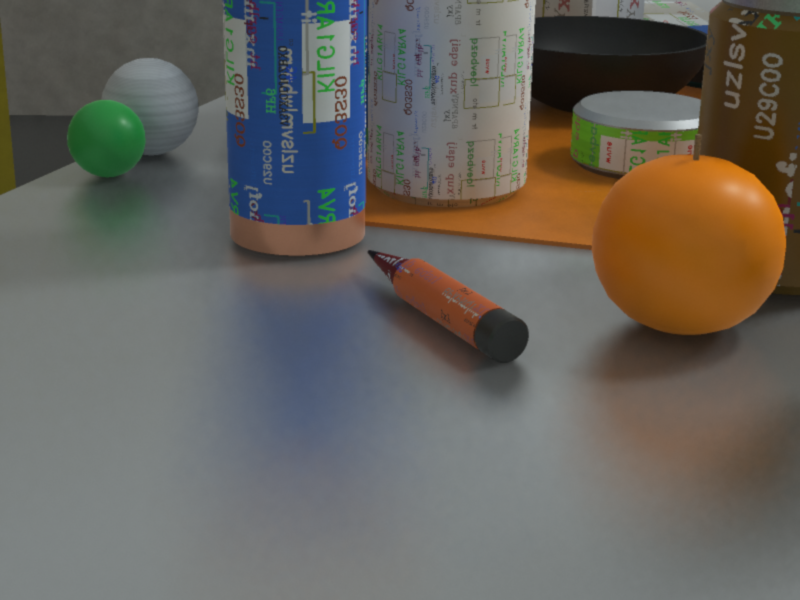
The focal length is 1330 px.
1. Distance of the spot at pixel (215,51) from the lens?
401.4 centimetres
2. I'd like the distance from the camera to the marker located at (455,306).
53.2 centimetres
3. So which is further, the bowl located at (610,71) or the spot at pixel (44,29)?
The spot at pixel (44,29)
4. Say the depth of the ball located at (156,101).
76.1 centimetres
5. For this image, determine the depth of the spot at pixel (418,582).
37.6 centimetres
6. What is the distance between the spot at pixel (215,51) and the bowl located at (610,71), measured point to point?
329.6 centimetres
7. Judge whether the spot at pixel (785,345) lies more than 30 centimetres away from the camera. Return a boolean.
True
